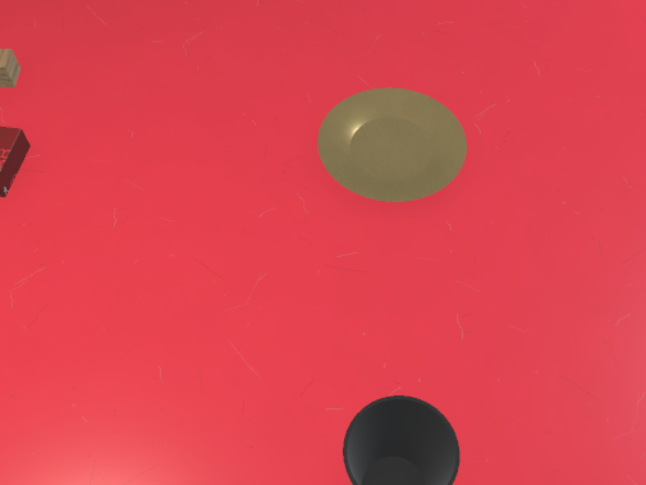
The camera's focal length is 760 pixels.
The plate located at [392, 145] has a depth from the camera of 0.843m.
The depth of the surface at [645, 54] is 0.923m.
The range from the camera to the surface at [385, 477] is 0.643m.
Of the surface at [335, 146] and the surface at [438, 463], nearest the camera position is the surface at [438, 463].
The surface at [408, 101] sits 0.869m from the camera.
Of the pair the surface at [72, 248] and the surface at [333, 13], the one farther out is the surface at [333, 13].
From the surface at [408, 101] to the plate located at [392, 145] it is 0.063m.
